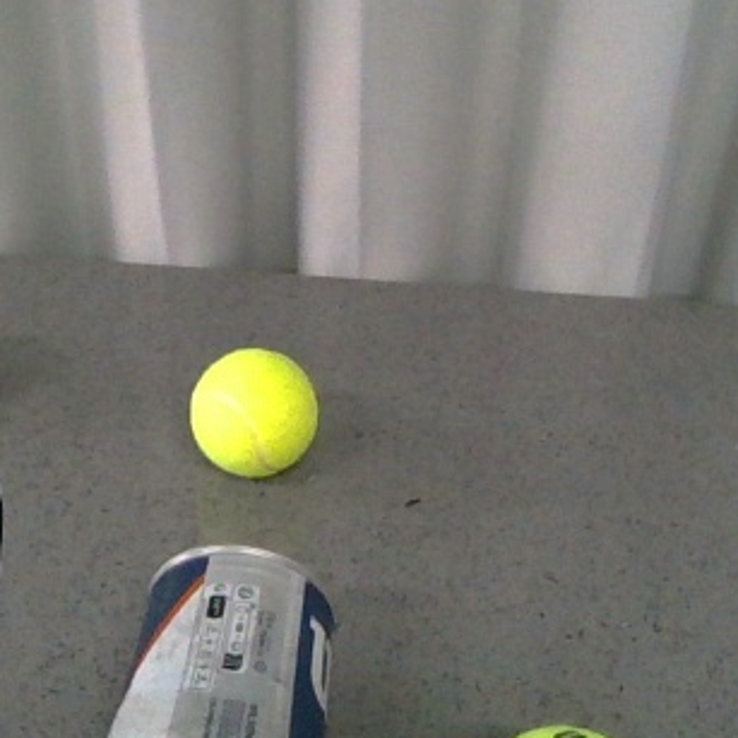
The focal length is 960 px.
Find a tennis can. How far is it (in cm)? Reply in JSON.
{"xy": [215, 700], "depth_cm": 32.1}
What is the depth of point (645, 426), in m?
0.559
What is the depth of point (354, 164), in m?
0.662
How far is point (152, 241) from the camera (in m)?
0.717
